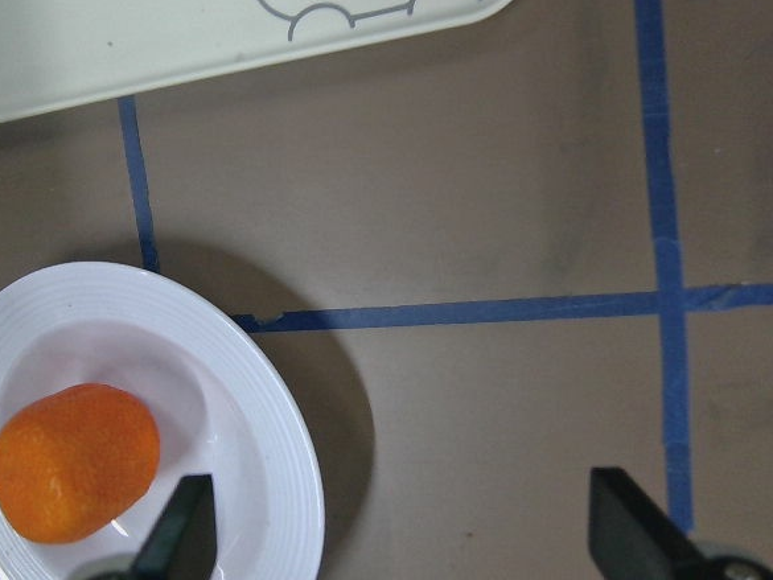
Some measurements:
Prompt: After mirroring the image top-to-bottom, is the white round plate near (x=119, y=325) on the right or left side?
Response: left

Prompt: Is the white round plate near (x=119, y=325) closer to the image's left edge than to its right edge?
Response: yes

